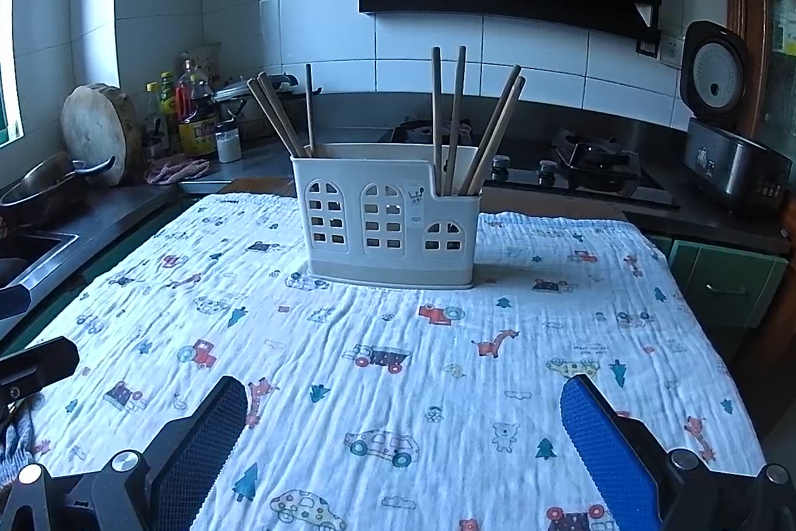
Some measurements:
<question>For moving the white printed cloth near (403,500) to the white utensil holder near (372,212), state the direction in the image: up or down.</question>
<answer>Up.</answer>
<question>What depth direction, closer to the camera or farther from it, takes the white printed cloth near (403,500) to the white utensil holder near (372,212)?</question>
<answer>Farther.</answer>
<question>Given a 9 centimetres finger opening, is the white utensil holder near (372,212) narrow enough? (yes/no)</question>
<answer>No.</answer>
